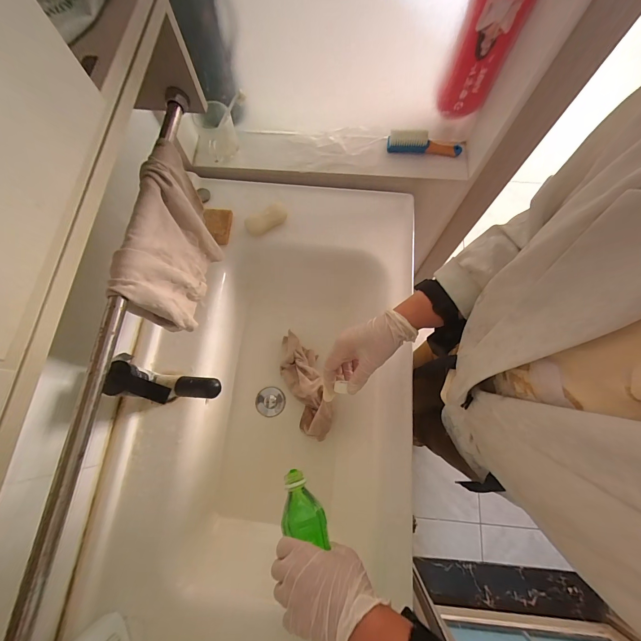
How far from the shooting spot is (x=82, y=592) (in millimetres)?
445

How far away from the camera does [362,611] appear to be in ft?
1.005

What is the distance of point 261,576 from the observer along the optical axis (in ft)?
1.635

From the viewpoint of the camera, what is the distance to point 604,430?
19.8 cm

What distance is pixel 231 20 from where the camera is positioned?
1.869ft

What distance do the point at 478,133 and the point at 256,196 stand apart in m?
0.485

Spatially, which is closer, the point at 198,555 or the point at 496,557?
the point at 198,555

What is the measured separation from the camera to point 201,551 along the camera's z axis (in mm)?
504

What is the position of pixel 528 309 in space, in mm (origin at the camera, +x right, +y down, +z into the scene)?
(168, -9, 253)

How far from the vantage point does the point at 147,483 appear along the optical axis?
513mm

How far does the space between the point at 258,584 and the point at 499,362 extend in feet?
1.666

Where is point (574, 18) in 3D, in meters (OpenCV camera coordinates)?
(0.314, -0.374, 0.388)

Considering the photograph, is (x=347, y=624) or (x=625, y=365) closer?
(x=625, y=365)

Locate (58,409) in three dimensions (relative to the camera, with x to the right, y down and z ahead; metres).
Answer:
(-0.342, 0.116, 0.408)

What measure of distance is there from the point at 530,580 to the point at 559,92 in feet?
5.132

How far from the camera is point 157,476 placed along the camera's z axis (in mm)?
519

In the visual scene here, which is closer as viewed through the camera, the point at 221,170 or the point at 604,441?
the point at 604,441

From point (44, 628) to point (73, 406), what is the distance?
0.288 metres

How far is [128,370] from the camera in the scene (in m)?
0.401

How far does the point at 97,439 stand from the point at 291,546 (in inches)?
13.72

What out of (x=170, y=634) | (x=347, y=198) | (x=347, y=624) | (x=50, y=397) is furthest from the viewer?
(x=347, y=198)

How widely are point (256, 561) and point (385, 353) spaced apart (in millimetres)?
411

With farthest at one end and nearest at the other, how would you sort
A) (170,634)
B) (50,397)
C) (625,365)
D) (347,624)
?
(170,634)
(50,397)
(347,624)
(625,365)
